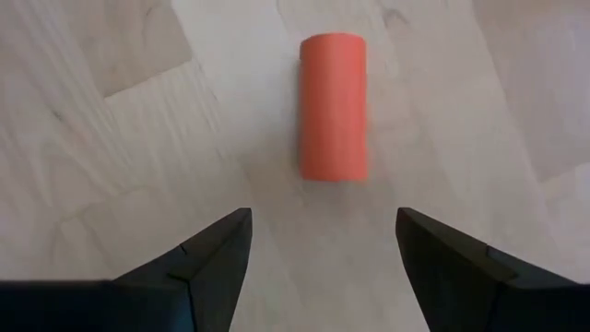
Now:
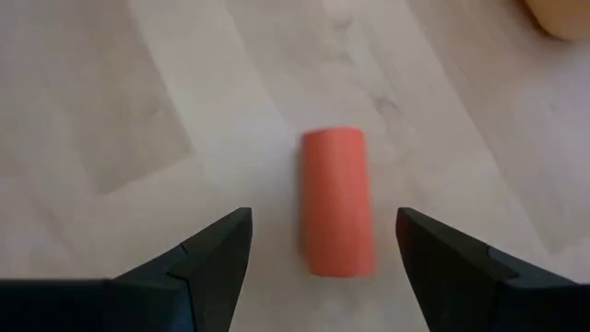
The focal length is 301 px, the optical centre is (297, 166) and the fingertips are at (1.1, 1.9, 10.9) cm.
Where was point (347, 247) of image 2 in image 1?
[339, 154]
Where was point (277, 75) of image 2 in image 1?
out of view
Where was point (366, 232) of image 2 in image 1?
[359, 143]
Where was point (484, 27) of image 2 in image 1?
out of view
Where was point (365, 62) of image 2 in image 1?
out of view
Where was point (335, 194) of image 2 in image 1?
[330, 103]
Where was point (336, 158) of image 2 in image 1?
[334, 66]
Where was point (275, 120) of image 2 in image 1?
[275, 28]
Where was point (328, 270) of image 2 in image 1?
[321, 175]
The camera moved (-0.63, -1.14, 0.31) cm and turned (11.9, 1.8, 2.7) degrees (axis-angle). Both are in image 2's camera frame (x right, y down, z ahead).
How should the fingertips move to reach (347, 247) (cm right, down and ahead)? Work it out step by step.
Match in image 1: (339, 154)
Lens distortion: small
Without the rotation = (339, 154) rotated by (-11.9, -1.8, -2.7) degrees = (331, 215)
Parallax in y = 215 - 247 = -32 px
Pixels from centre = 215 - 166 = 49 px
Depth = (focal length * move down - pixels from centre * move ahead) / parallax = (301 * (-1.14) - 49 * 0.31) / (-32) = (-343.14 - 15.19) / (-32) = -358.33 / (-32) = 11.2 cm
Right of the camera = (x - centre x) * depth / focal length = (347 - 297) * 11.2 / 301 = 1.9 cm
Down from the camera = (y - centre y) * depth / focal length = (247 - 166) * 11.2 / 301 = 3.0 cm
From the fingertips = (right, down, depth) - fingertips = (1.9, 3.0, 11.2) - (1.1, 1.9, 10.9) = (0.8, 1.1, 0.3) cm
Between the fingers? maybe
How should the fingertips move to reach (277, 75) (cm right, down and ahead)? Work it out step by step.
Match in image 1: out of view, so can't triangulate
Estimated depth ≈ 15.5 cm
Right of the camera = (x - centre x) * depth / focal length = (277 - 297) * 15.5 / 301 = -1.0 cm
Down from the camera = (y - centre y) * depth / focal length = (75 - 166) * 15.5 / 301 = -4.7 cm
From the fingertips = (right, down, depth) - fingertips = (-1.0, -4.7, 15.5) - (1.1, 1.9, 10.9) = (-2.1, -6.6, 4.6) cm
Between the fingers? no
